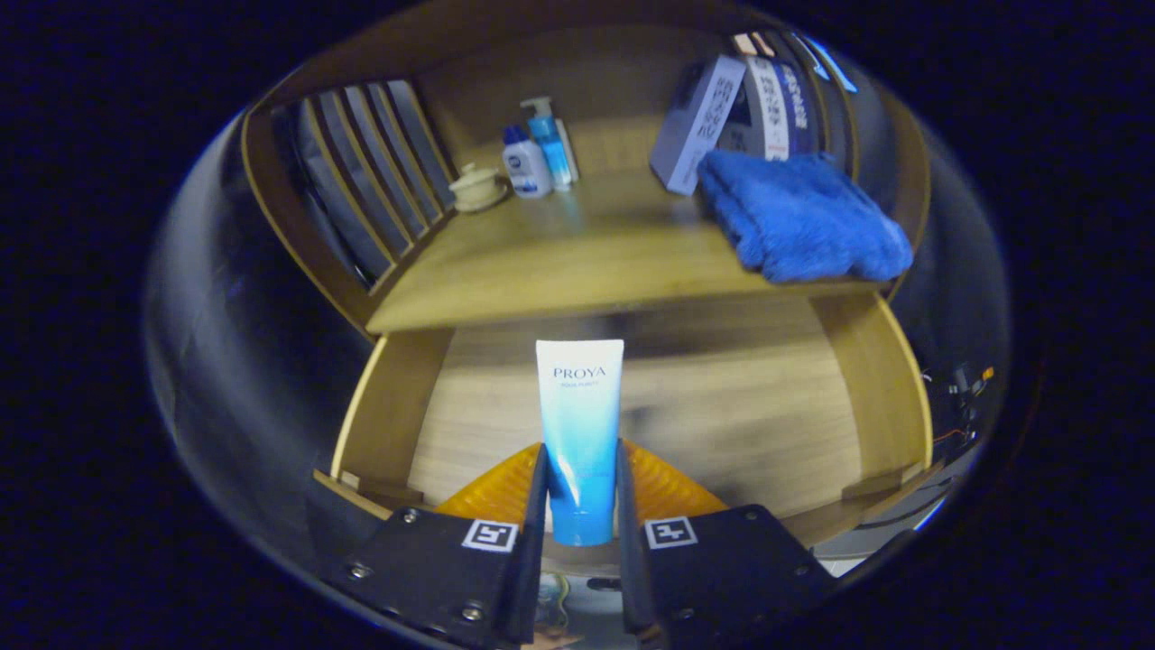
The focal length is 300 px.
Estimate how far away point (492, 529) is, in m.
0.06
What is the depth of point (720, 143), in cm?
30.5
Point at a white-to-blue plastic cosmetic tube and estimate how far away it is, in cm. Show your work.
Location: (578, 424)
Opposite edges: (544, 443), (618, 442)
Span in pixels = sqrt((618 - 544)**2 + (443 - 442)**2) = 74 px
Real span ~ 3.3 cm
Distance from the camera = focal length * real span / span in pixels = 300 * 3.3 / 74 = 13.4 cm
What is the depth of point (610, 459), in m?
0.12
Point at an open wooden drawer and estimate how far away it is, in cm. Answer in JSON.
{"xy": [722, 406], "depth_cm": 24.2}
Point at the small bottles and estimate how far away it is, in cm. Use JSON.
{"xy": [537, 158], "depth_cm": 34.4}
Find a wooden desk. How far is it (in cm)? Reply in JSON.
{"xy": [577, 262], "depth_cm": 24.9}
